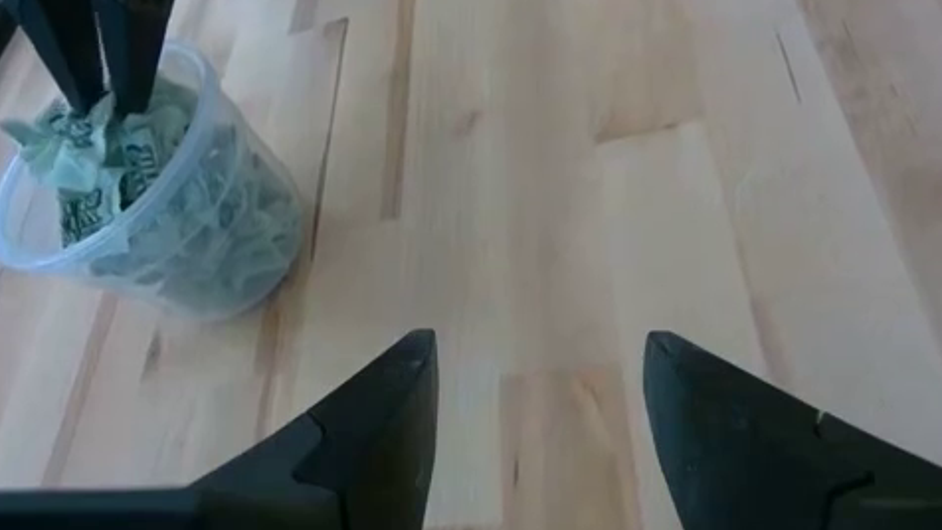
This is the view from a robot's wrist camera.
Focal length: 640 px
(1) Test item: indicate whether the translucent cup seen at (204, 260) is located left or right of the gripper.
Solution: left
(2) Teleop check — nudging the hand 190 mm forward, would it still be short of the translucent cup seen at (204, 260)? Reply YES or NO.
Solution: NO
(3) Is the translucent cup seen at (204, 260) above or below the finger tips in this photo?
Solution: above
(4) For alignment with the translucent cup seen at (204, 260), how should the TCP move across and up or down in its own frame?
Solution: 119 mm to the left, then 34 mm down
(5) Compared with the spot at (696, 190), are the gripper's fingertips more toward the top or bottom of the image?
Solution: bottom
